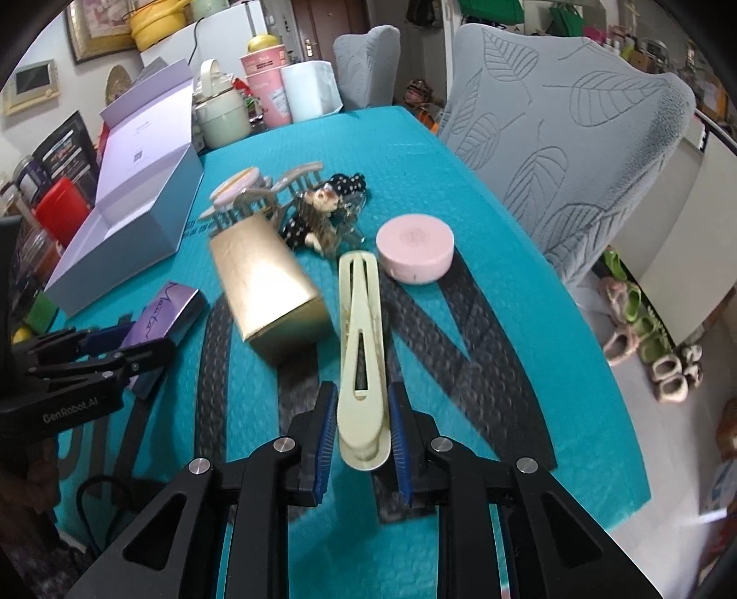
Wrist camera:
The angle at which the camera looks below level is 52 deg.
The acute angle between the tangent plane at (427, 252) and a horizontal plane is 3 deg.
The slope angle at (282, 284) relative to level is 2 deg.
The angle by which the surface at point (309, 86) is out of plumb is 3 deg.
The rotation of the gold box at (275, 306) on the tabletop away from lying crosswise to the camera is 55 deg.
